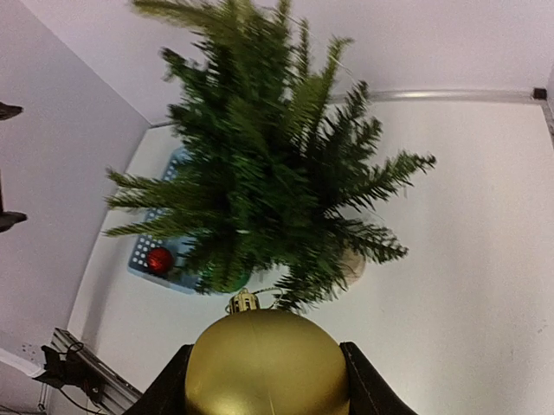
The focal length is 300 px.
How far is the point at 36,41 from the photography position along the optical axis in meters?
0.559

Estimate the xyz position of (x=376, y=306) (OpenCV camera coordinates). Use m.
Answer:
(0.157, 0.146, 0.406)

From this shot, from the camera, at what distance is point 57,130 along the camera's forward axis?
0.672 meters

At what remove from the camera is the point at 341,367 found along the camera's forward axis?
0.235 feet

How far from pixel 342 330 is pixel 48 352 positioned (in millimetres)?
633

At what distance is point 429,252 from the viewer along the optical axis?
1.328 ft

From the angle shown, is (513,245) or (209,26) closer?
(209,26)

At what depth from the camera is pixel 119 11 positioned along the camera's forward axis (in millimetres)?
529

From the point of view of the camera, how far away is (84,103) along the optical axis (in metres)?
0.738

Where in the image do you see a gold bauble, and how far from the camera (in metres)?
[266, 367], 0.066 metres

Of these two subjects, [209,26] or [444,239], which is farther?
[444,239]

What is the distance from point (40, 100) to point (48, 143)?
12.7 centimetres

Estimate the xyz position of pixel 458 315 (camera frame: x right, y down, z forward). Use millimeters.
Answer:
(265, 152, 345)

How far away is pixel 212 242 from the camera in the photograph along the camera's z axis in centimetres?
20.2

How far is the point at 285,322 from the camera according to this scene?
79 millimetres

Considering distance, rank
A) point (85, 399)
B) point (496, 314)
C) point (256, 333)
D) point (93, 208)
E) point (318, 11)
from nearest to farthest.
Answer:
1. point (256, 333)
2. point (496, 314)
3. point (318, 11)
4. point (85, 399)
5. point (93, 208)

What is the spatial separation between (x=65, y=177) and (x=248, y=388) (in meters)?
0.880

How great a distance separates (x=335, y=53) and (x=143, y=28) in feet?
1.893
